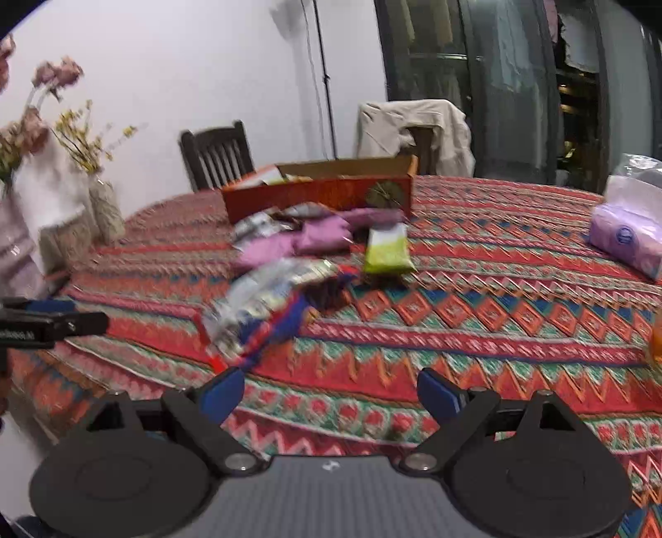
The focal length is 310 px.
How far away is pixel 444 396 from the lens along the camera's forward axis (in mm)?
102

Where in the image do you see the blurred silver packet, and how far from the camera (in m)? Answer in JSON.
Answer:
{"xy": [265, 306], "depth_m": 0.239}

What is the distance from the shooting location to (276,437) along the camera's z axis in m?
0.171

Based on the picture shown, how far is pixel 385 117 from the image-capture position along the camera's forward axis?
3.898 ft

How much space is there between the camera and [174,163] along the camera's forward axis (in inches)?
36.83

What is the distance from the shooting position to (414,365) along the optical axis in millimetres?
209

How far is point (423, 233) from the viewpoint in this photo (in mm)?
400

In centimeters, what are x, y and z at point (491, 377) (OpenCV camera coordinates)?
(11.0, 5.4, 18.7)

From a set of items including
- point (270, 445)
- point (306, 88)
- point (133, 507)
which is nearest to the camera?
point (133, 507)

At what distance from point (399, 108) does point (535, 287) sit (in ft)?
4.007

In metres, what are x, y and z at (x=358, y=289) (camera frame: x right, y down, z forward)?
(0.026, -0.010, 0.301)

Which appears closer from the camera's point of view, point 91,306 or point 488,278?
point 488,278

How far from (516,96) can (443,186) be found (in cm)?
211.8

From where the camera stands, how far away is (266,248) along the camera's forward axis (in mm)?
362

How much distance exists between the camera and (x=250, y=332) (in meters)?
0.230

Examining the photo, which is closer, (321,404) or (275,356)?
(321,404)

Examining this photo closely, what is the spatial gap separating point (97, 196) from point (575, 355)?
902 millimetres

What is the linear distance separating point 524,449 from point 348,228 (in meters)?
0.363
